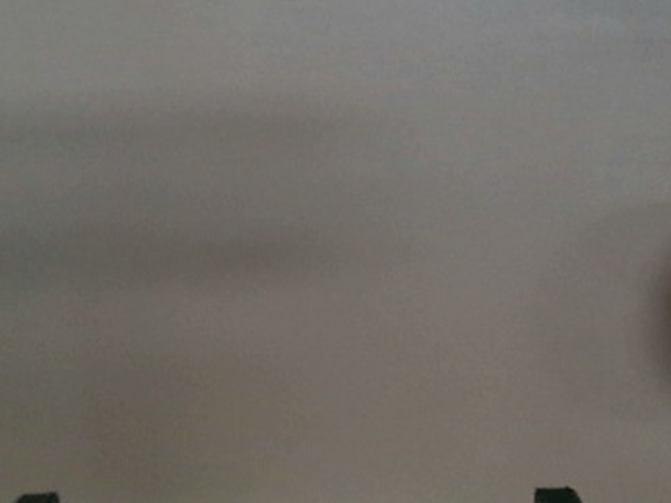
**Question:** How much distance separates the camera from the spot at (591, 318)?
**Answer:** 0.679 m.

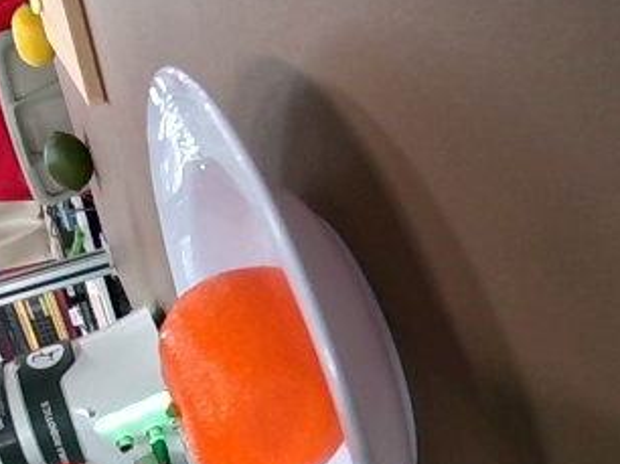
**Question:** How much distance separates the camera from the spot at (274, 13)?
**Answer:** 0.250 m.

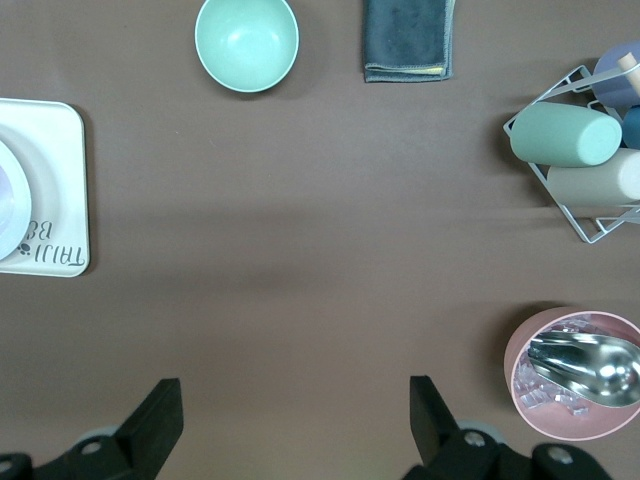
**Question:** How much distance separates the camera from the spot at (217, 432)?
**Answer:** 0.662 m.

